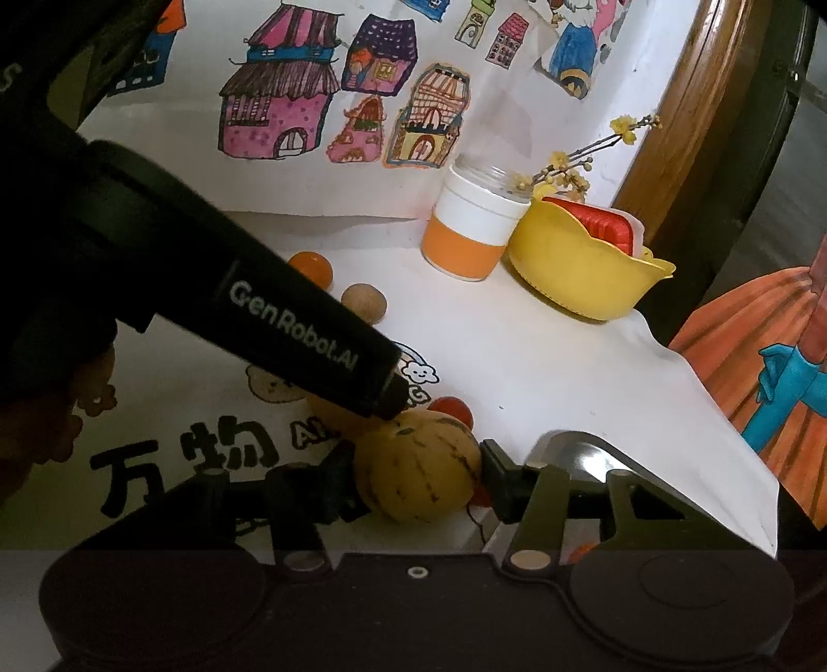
Q: Tell me the width of the orange-and-white cup in the real world.
A: 2.9 in
Q: What's the distance from my viewpoint to the yellow fruit near (417, 468)?
A: 4.6 in
Q: Estimate how far from the lens the orange-and-white cup is.
A: 12.3 in
